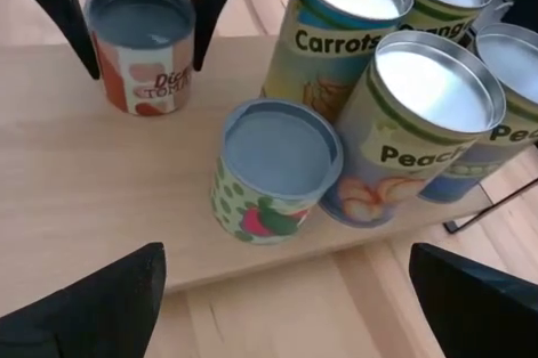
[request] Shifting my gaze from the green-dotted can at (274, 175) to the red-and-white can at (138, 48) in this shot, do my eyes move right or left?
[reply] left
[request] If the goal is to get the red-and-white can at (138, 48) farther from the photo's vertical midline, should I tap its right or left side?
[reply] right
